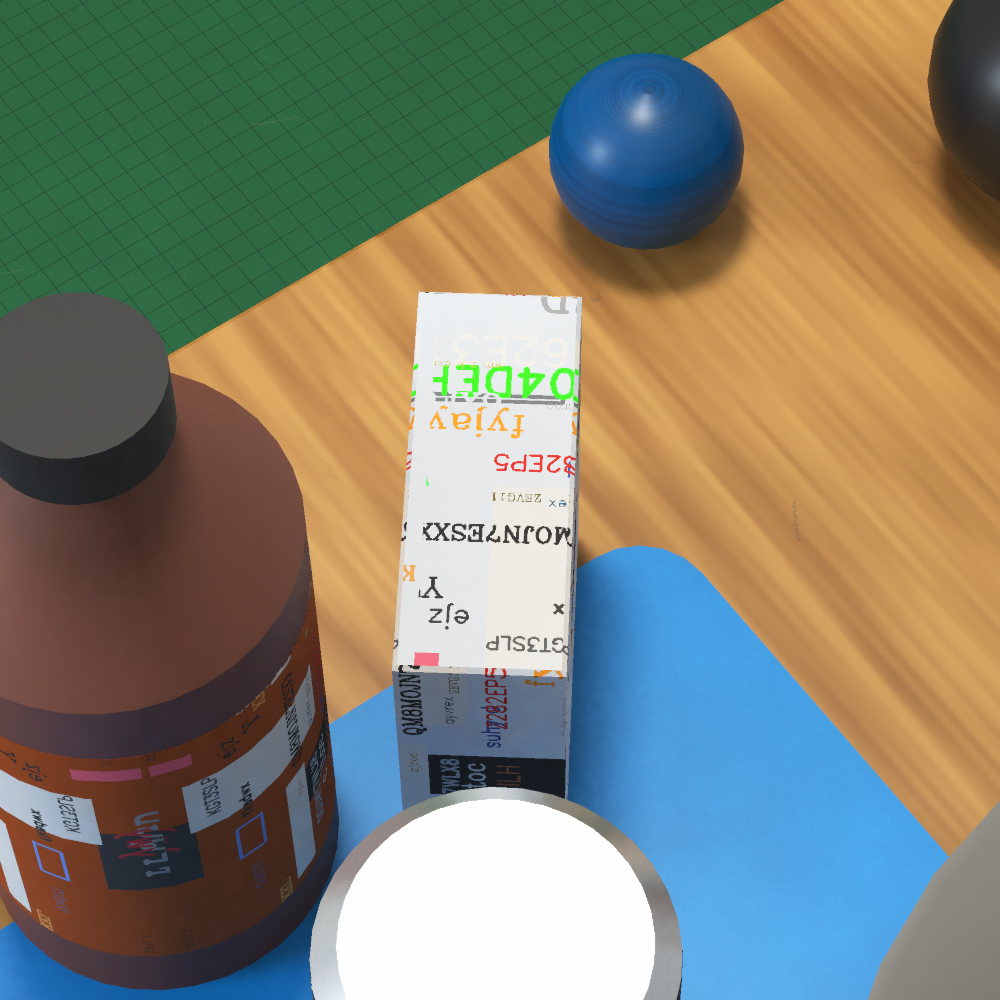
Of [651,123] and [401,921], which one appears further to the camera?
[651,123]

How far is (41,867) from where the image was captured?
0.59 meters

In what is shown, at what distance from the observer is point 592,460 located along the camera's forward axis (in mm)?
689

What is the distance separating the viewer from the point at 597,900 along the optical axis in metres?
0.49

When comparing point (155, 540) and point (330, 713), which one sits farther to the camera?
point (330, 713)

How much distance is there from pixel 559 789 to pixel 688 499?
9.8 centimetres

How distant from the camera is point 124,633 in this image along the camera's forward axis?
53.4cm

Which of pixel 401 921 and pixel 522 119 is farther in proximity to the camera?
pixel 522 119

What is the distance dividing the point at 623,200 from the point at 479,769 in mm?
142

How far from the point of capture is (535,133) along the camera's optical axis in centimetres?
178.6

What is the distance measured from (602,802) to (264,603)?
124mm

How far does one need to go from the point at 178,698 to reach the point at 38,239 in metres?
1.24

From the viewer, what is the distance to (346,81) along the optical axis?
5.924ft

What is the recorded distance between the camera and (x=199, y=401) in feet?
1.80

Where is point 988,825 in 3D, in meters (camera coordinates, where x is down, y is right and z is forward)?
(0.059, 0.088, 0.625)

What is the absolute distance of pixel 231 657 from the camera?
1.781 ft

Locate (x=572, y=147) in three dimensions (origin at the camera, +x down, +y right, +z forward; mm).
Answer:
(-71, 15, 692)

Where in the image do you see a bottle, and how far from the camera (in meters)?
(151, 661), 0.537 meters
